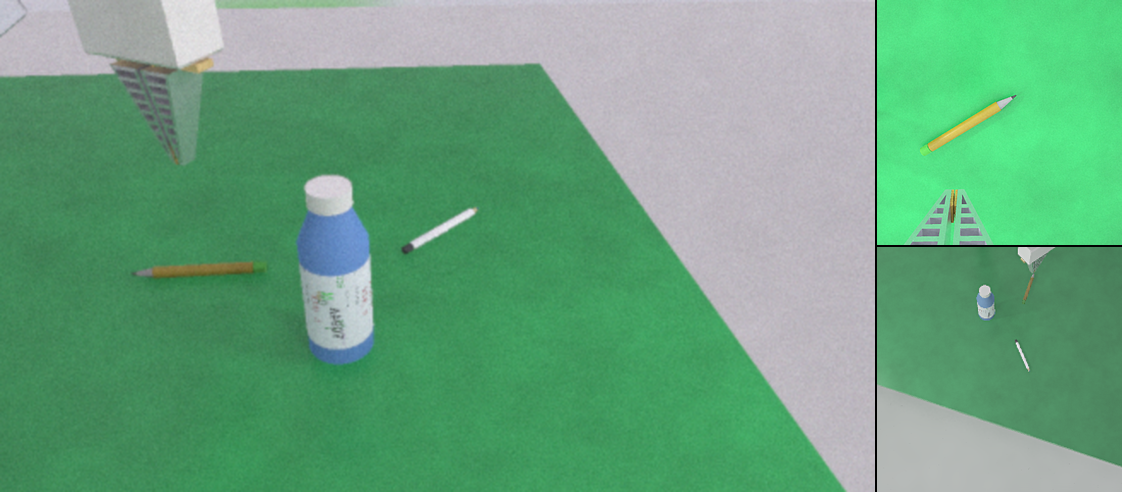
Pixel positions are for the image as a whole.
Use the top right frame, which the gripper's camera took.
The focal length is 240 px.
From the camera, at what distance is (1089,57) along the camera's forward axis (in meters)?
0.231

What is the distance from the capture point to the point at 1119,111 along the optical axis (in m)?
0.254

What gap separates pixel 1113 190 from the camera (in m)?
0.289

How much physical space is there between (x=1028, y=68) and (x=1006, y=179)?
123 millimetres

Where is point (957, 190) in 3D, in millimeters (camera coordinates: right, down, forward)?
(-26, 41, 145)

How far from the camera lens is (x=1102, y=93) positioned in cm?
24.5

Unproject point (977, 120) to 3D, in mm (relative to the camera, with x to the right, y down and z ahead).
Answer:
(-22, -2, 234)

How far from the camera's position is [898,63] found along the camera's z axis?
0.216 metres

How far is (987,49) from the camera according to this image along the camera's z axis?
0.220m

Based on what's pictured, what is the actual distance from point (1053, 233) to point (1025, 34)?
0.771ft

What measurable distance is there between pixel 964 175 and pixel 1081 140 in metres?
0.129

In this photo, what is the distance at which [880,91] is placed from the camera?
0.736 feet

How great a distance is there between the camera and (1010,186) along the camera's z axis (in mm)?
278
